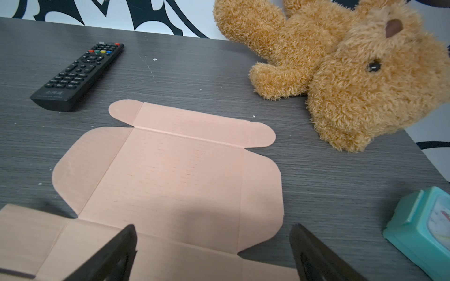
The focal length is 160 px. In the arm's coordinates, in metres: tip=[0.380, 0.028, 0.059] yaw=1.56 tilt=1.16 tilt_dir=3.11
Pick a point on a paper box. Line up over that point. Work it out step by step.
Paper box: at (169, 175)
Spot straight below the gripper: (211, 245)
Offset right in the image ≈ -0.044 m
Offset up in the image ≈ 0.058 m
Image right, in the arm's axes = (cos(yaw), sin(yaw)) = (cos(1.56), sin(1.56)) = (0.011, 1.000)
Image up, in the arm's axes = (-sin(yaw), cos(yaw)) = (-1.000, 0.011)
Move = offset right · image right + offset up · image up = -0.044 · (0.011, 1.000) + 0.058 · (-1.000, 0.011) = (-0.058, -0.043) m
New position = tip + move = (0.380, 0.028) + (-0.058, -0.043) = (0.322, -0.015) m
Distance to move = √((-0.058)² + (-0.043)²) = 0.072 m
Lined up before moving (within 0.02 m)? 0.072 ≥ 0.02, so no
